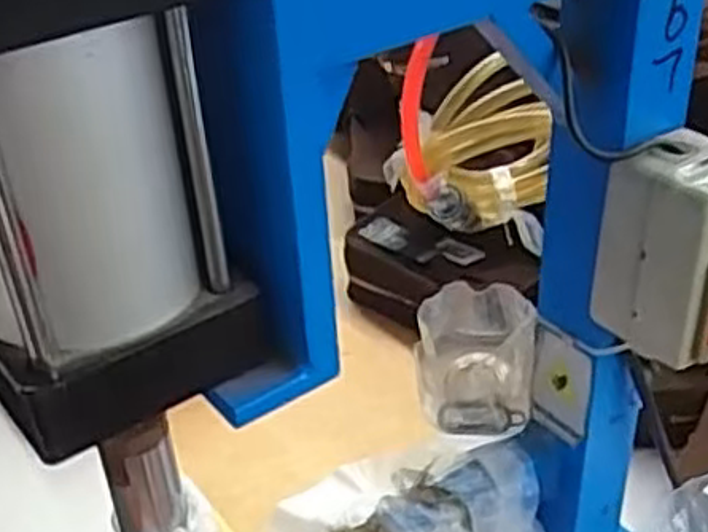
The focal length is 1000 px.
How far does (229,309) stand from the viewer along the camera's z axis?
30.0 cm

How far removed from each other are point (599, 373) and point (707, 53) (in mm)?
419

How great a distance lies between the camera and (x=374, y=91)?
3.498 feet

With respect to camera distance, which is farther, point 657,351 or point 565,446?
point 565,446

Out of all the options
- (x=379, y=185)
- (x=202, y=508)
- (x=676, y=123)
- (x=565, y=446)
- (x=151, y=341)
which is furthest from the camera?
(x=379, y=185)

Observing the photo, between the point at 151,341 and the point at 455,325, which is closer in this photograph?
the point at 151,341

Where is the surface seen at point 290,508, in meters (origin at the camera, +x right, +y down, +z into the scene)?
(-0.042, 0.162, 0.666)

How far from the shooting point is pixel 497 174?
611mm

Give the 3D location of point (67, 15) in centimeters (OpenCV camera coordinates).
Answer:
(-6.4, -5.6, 23.2)

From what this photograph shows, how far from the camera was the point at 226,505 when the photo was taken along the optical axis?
75.7cm

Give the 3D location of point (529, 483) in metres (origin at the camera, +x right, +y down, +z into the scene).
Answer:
(0.088, 0.109, 0.497)

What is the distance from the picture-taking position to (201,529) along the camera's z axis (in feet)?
1.214

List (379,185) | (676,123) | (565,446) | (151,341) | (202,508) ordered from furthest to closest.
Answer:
(379,185) > (565,446) > (676,123) > (202,508) > (151,341)

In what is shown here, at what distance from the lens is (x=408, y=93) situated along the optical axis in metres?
0.509

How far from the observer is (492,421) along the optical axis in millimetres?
513

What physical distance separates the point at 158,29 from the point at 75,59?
0.070 ft

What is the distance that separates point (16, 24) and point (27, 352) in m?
0.100

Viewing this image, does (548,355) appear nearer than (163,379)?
No

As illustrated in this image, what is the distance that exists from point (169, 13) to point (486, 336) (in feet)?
1.069

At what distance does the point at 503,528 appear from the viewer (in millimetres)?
495

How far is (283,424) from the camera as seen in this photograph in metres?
0.803

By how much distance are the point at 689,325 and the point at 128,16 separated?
24.9 centimetres
